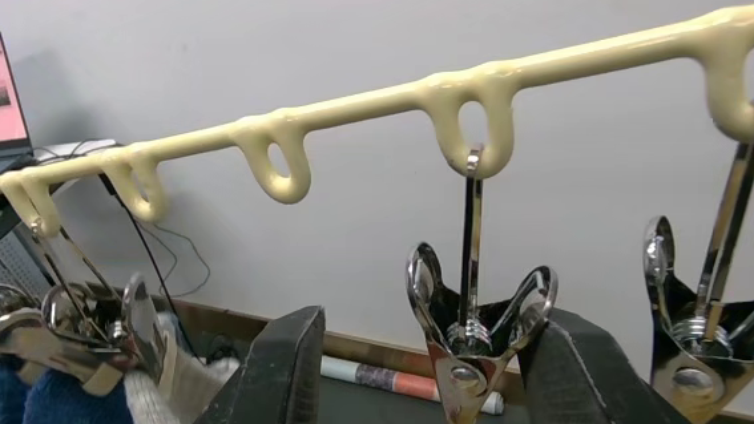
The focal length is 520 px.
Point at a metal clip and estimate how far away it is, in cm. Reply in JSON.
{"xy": [474, 339], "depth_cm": 10.2}
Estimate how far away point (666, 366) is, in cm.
10.0
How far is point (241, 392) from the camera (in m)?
0.072
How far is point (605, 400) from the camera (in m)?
0.068
